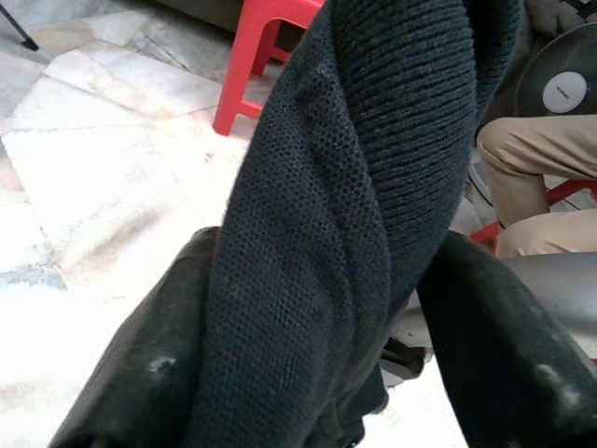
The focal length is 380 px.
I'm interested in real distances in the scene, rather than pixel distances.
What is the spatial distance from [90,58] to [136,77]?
0.443ft

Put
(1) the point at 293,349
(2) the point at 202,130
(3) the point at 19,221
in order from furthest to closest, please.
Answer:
(2) the point at 202,130 > (3) the point at 19,221 > (1) the point at 293,349

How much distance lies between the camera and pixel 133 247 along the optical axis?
32.39 inches

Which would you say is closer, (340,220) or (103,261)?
(340,220)

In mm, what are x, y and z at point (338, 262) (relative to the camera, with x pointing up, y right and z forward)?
(-6, 6, 62)

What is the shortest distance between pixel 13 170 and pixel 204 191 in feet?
1.36

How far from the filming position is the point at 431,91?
6.1cm

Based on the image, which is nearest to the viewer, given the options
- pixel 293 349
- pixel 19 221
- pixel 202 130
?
pixel 293 349

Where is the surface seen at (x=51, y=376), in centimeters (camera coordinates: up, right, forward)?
(-26.6, -43.8, 65.8)

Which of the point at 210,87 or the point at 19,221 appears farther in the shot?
the point at 210,87

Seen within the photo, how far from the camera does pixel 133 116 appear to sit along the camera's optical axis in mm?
1007

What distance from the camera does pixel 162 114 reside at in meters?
1.04

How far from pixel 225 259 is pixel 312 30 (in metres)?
0.04

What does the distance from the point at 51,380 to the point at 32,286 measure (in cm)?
18.7

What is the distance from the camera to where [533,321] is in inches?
2.39

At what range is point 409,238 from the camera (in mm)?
68

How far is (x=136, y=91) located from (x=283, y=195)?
3.798 ft

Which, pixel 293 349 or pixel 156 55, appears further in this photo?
pixel 156 55

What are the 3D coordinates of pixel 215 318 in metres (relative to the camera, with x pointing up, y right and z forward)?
(-0.014, -0.013, 0.058)

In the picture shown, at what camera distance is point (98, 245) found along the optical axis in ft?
2.63

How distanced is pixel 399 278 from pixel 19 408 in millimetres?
791

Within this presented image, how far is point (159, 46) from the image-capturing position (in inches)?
46.71

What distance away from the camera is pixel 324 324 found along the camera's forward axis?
0.201 feet
